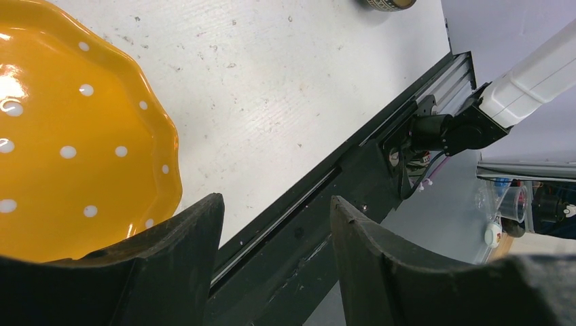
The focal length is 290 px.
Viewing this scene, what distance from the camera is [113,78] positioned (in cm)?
19.5

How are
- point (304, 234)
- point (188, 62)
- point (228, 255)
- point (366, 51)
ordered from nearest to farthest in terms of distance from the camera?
point (188, 62)
point (228, 255)
point (304, 234)
point (366, 51)

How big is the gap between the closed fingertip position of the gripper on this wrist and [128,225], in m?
0.12

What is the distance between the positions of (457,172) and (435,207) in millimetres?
124

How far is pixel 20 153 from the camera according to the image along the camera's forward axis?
16.8cm

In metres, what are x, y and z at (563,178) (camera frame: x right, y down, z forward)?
(0.609, 0.027, 0.638)

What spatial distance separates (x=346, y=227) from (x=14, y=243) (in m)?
0.19

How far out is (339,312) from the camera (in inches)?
16.99

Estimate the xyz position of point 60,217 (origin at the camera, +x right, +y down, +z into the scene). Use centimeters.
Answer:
(-14.1, 3.2, 18.1)

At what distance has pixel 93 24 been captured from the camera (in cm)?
22.7

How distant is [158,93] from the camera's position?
26.0 centimetres

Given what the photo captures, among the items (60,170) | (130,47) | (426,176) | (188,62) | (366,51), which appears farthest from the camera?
(426,176)

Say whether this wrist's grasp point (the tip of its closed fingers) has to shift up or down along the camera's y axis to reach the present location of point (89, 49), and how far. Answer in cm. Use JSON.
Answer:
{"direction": "up", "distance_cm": 8.9}

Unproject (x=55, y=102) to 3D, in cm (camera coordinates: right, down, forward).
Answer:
(-14.1, -3.9, 17.7)

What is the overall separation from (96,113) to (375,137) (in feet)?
1.26

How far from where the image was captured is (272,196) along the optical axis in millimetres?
346

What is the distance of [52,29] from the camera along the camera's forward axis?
169 millimetres

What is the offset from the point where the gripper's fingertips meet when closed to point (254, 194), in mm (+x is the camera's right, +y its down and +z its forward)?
(-31, 14, 180)

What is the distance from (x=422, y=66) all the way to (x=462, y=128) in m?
0.18

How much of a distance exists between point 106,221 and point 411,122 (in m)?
0.48

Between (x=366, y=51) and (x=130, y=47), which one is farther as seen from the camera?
(x=366, y=51)

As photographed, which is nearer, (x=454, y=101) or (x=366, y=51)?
(x=366, y=51)

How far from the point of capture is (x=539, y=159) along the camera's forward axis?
67.9 centimetres

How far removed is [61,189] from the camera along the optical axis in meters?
0.18

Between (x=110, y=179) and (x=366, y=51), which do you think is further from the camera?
(x=366, y=51)

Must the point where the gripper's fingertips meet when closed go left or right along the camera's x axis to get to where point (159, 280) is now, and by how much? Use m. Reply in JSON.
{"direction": "left", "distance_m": 0.028}

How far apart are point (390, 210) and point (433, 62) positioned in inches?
12.24
